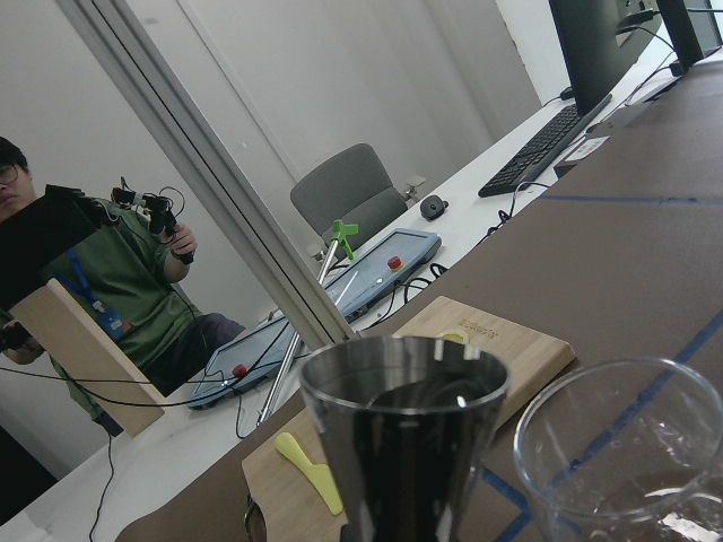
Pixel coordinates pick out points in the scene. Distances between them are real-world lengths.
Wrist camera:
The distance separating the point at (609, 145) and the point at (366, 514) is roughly 84 cm.
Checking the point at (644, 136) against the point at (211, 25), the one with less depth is the point at (644, 136).
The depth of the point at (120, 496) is 102 cm.
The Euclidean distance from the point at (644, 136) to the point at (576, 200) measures 17 cm.
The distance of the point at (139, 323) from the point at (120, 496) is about 62 cm.
